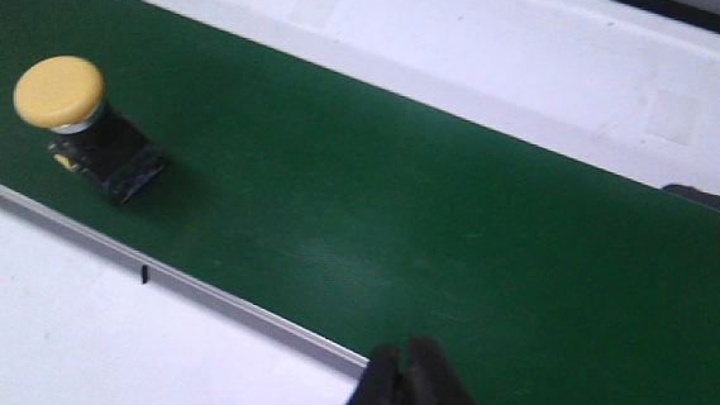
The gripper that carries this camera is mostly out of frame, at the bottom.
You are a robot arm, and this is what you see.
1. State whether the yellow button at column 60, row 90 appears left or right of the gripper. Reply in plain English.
Compared with the jaws, the yellow button at column 60, row 90 is off to the left.
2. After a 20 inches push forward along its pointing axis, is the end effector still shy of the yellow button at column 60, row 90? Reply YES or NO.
NO.
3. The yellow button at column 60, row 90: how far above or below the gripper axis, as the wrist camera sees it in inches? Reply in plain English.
The up/down offset of the yellow button at column 60, row 90 from the tool axis, in the tool frame, is 1.0 inches up.
